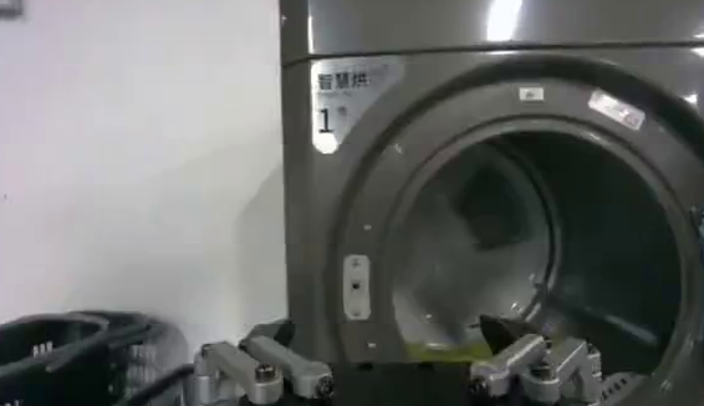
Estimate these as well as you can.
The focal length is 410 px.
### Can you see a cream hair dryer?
Nope.

### Depth of the dryer seen at x=464, y=15 from the viewer?
0.080 metres.

